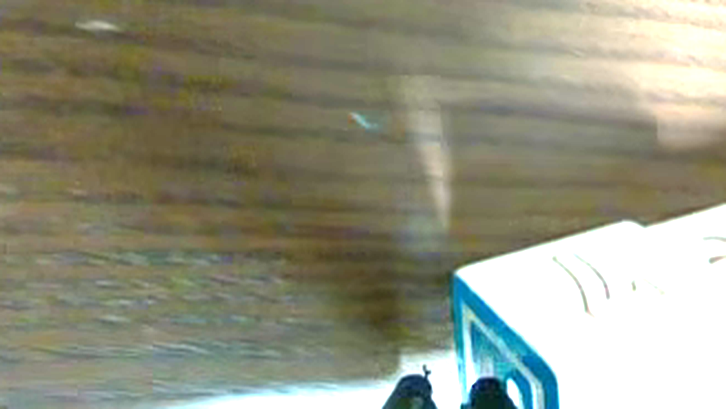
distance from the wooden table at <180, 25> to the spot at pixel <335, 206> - 0.029 m
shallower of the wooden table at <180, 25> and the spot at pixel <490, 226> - the wooden table at <180, 25>
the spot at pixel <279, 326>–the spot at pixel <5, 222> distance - 0.034 m
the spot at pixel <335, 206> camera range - 0.095 m
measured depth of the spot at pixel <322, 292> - 0.098 m
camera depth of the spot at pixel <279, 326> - 0.098 m
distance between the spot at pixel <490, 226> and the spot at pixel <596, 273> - 0.016 m
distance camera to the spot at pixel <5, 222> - 0.084 m
